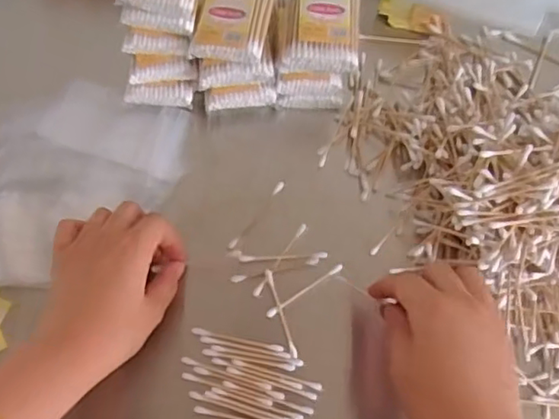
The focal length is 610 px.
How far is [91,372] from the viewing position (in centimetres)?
37.9

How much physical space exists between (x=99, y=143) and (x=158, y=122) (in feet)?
0.172

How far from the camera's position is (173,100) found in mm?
503

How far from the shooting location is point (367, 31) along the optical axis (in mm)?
576

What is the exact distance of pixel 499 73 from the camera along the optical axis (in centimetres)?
54.4

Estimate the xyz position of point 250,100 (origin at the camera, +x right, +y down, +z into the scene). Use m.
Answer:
(-0.024, -0.089, 0.505)

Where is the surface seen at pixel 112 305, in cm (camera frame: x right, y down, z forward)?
(-11.0, 6.3, 39.6)

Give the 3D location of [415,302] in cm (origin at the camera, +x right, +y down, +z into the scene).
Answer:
(8.4, 5.8, 38.1)

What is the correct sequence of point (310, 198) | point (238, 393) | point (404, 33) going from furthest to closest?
point (404, 33) > point (310, 198) > point (238, 393)

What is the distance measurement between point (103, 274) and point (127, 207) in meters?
0.066

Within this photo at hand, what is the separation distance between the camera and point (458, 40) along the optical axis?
0.564 m

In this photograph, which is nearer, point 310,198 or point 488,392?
point 488,392

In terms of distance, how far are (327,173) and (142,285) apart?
0.190 m

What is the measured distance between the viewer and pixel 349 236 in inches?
19.86

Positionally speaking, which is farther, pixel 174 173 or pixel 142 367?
pixel 142 367

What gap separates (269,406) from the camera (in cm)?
45.9

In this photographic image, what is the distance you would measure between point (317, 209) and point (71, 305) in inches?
8.48

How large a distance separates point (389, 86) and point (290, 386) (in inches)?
10.69

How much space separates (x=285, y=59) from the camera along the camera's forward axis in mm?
463

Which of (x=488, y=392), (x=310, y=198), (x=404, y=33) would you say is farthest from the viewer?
(x=404, y=33)

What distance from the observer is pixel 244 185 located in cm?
51.2

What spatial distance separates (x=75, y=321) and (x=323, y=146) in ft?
0.830

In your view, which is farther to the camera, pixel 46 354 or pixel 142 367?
pixel 142 367
